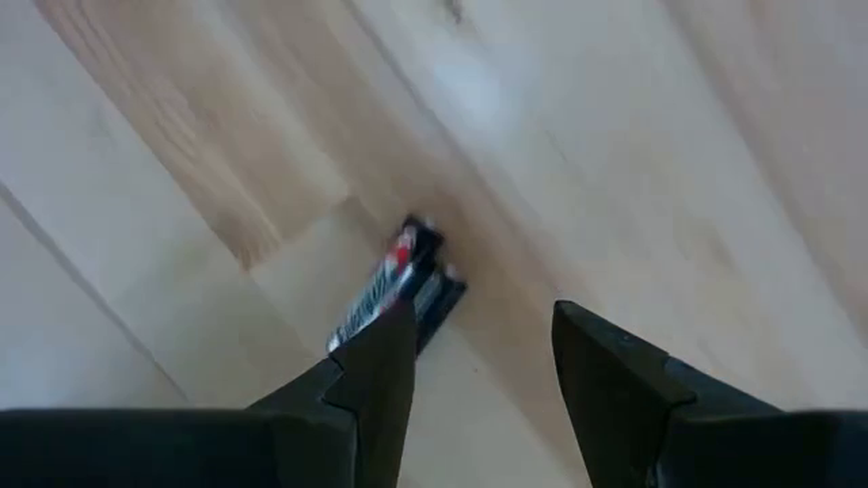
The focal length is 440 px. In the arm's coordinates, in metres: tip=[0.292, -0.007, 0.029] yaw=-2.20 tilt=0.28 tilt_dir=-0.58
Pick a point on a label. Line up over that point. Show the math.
Label: at (395, 288)
Spot straight below the gripper: (474, 294)
Gap right in the picture ~ -0.024 m
Gap up in the picture ~ 0.005 m
Picture right, in the arm's axes = (cos(yaw), sin(yaw)) = (cos(-2.20), sin(-2.20)) = (-0.589, -0.808)
Picture up, in the arm's axes = (-sin(yaw), cos(yaw)) = (0.808, -0.589)
Move = gap right * picture right + gap up * picture up = -0.024 * (-0.589, -0.808) + 0.005 * (0.808, -0.589) = (0.018, 0.016) m
Target = tip + move = (0.292, -0.007) + (0.018, 0.016) = (0.310, 0.009) m
Length of the move = sqrt(0.018**2 + 0.016**2) = 0.024 m
Already lined up (within 0.02 m)? 0.024 >= 0.02, so no
